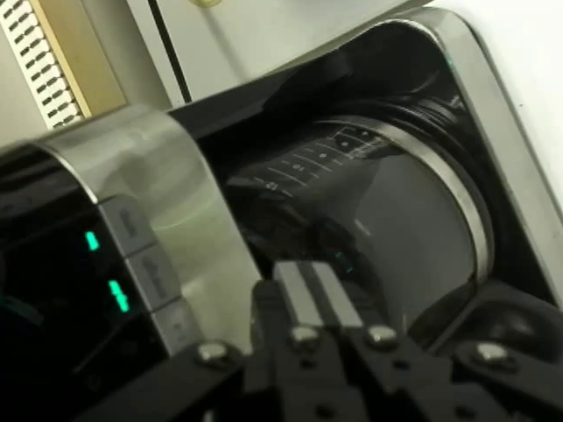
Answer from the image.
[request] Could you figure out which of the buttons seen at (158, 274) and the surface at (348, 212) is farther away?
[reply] surface at (348, 212)
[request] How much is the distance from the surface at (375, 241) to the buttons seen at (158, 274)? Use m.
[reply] 0.129
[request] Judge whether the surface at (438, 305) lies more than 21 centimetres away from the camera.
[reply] Yes
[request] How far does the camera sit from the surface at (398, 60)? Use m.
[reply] 0.350
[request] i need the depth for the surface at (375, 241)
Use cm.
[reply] 27.4
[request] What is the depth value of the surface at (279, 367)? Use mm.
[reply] 119
